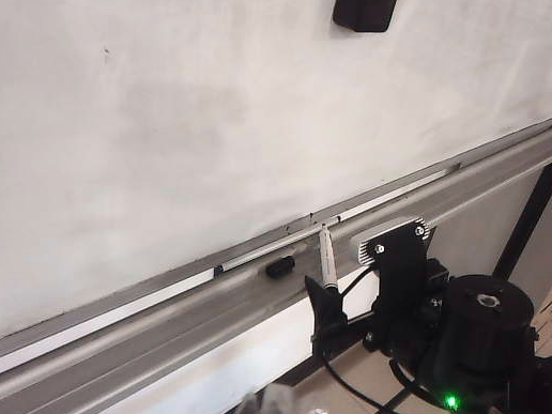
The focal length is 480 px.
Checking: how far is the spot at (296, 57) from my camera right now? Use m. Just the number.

0.419

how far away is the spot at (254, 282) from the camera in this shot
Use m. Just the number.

0.517

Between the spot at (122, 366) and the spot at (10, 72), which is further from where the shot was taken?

spot at (122, 366)

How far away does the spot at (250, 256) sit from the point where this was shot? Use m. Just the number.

0.525

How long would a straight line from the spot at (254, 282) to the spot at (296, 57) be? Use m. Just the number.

0.234

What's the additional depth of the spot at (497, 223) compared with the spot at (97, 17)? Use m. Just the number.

1.033

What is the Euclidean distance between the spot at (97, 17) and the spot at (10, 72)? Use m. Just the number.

0.058

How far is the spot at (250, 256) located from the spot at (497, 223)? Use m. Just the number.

1.033

